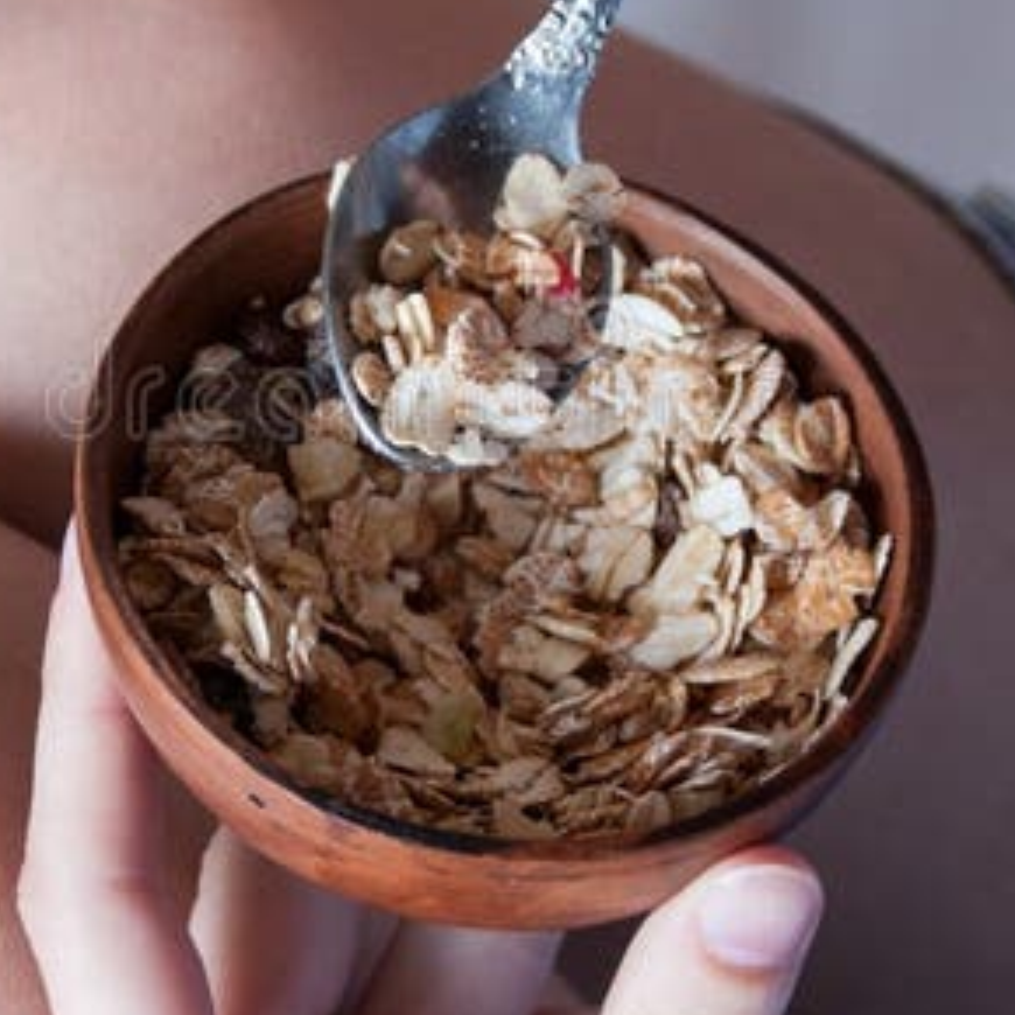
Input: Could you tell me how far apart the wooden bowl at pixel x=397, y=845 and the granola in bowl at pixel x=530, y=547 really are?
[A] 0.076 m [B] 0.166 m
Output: [A] 0.076 m
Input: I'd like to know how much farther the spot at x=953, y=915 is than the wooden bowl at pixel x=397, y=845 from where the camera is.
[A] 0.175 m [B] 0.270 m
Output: [A] 0.175 m
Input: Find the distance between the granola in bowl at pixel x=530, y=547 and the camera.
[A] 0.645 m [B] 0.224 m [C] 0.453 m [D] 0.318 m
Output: [A] 0.645 m
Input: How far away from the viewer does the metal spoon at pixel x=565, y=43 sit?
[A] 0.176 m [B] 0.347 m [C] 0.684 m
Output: [C] 0.684 m
